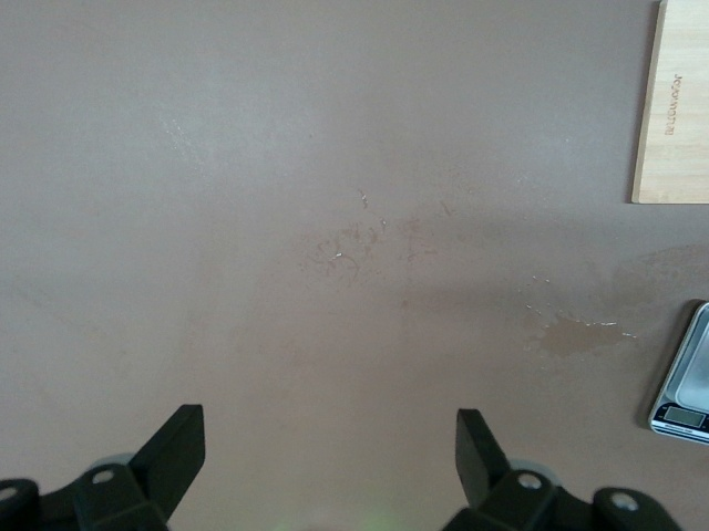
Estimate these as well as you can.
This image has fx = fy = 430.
(1) How far is the point at (574, 155) from where the picture was taken, in millimetres? Answer in a sentence.
Solution: The point at (574, 155) is at a depth of 550 mm.
(2) camera to the point at (630, 328) distance pls
Answer in millimetres. Answer in a sentence.
Solution: Measured from the camera, the point at (630, 328) is 600 mm away.
(3) how far away is the point at (223, 197) from the camera in this shot
Answer in millimetres. Answer in a sentence.
Solution: Relative to the camera, the point at (223, 197) sits at a depth of 567 mm.
(4) From the viewpoint of this shot, is the point at (551, 205) under 1000 mm away?
Solution: yes
(5) The point at (520, 361) — depth, in millimetres? Answer in a sentence.
Solution: The depth at the point at (520, 361) is 612 mm.
(6) what is distance of the point at (155, 139) to the camera
Answer in millimetres. Answer in a sentence.
Solution: The camera sees the point at (155, 139) at a depth of 551 mm.
(7) what is distance of the point at (209, 201) to the camera
Answer in millimetres. Answer in a sentence.
Solution: The depth of the point at (209, 201) is 568 mm.
